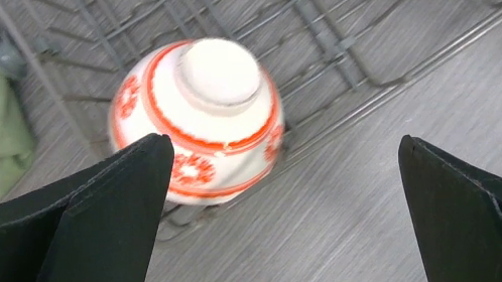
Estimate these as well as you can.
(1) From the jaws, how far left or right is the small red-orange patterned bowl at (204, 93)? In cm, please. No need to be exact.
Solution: That's 4 cm left.
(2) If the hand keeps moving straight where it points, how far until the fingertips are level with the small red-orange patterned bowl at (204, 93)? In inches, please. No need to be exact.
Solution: The small red-orange patterned bowl at (204, 93): 2 in.
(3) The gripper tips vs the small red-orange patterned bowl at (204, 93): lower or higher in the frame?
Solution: The gripper tips are lower in the frame.
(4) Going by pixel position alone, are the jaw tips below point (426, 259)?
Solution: No.
